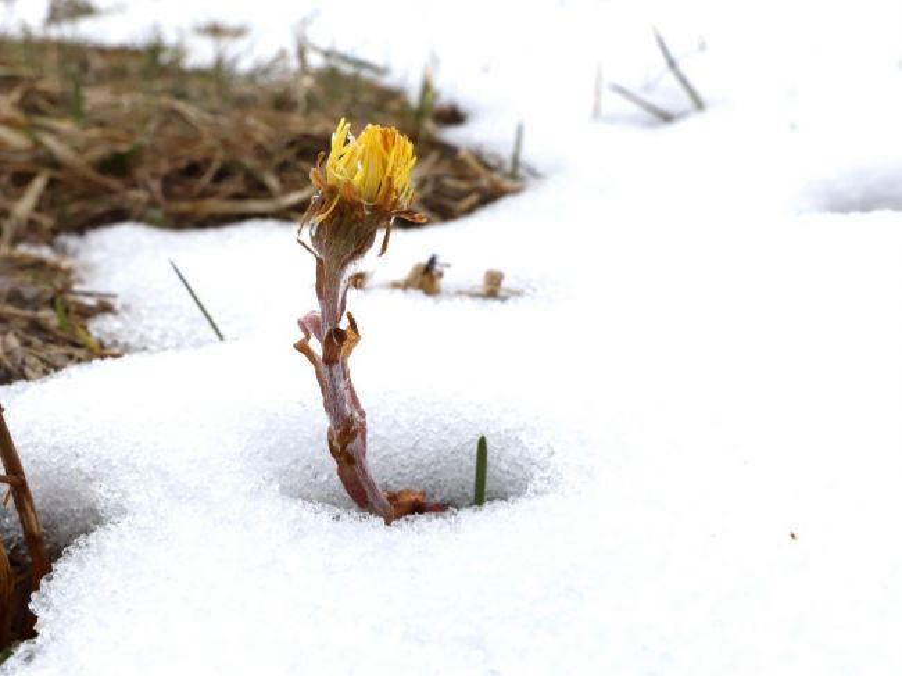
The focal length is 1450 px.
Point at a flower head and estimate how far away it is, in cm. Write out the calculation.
Position in the image: (368, 170)
Edge pixels: (311, 174), (412, 168)
Size in the image = sqrt((412 - 311)^2 + (174 - 168)^2) = 101 px
True size: about 1.8 cm
Depth = focal length * true size / size in the image = 1450 * 1.8 / 101 = 25.8 cm
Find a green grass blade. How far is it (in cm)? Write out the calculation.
Position in the image: (480, 471)
Edge pixels: (478, 505), (483, 436)
Size in the image = sqrt((483 - 478)^2 + (505 - 436)^2) = 69 px
True size: about 1.4 cm
Depth = focal length * true size / size in the image = 1450 * 1.4 / 69 = 29.4 cm
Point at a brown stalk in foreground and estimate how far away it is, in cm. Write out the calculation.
Position in the image: (336, 250)
Edge pixels: (347, 125), (358, 505)
Size in the image = sqrt((358 - 347)^2 + (505 - 125)^2) = 380 px
True size: about 7.0 cm
Depth = focal length * true size / size in the image = 1450 * 7.0 / 380 = 26.7 cm
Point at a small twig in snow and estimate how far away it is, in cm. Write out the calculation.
Position in the image: (197, 300)
Edge pixels: (169, 258), (222, 340)
Size in the image = sqrt((222 - 169)^2 + (340 - 258)^2) = 98 px
True size: about 2.4 cm
Depth = focal length * true size / size in the image = 1450 * 2.4 / 98 = 35.5 cm
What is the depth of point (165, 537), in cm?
27.7
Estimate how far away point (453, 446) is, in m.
0.308
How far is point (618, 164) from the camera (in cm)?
48.2
